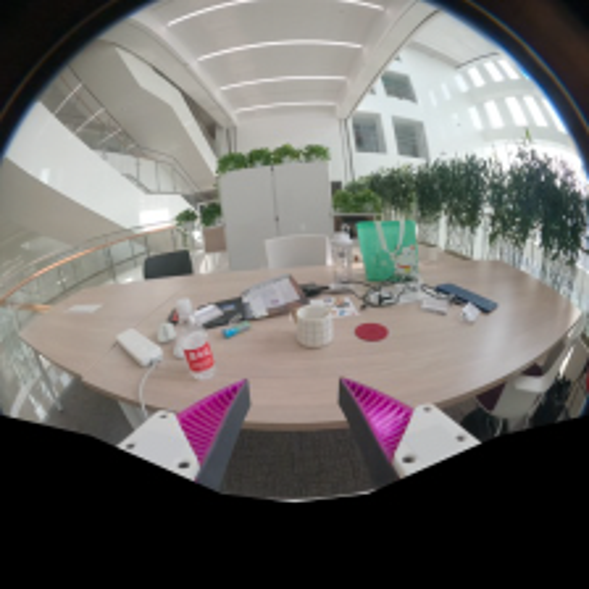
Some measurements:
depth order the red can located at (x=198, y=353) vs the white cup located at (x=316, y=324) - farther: the white cup
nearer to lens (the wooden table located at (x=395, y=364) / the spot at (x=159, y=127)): the wooden table located at (x=395, y=364)
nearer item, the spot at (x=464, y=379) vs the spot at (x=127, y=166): the spot at (x=464, y=379)
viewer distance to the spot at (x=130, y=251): 3.6 metres
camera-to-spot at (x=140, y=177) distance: 3.6 metres
